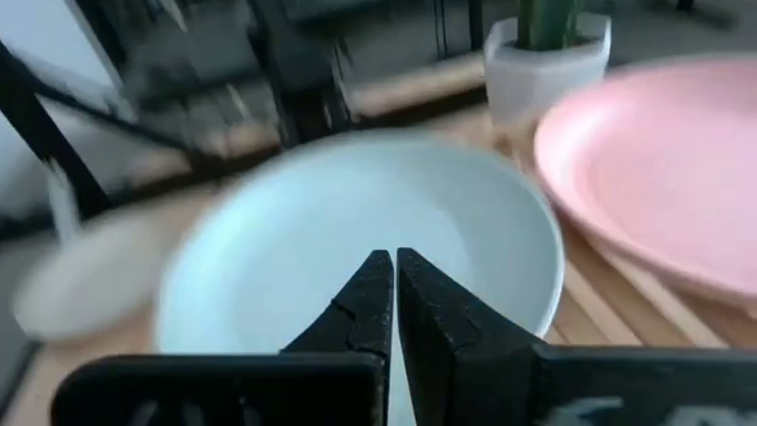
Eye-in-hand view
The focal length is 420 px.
(1) Which way is the pink plate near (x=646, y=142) from the fingertips, left or right, and how far?
Solution: Right: 16.2 cm.
(2) If the end effector travels 8 cm straight along where it's pointed, does it stop short of the pink plate? Write 1 for yes and 0 for no.
Solution: 1
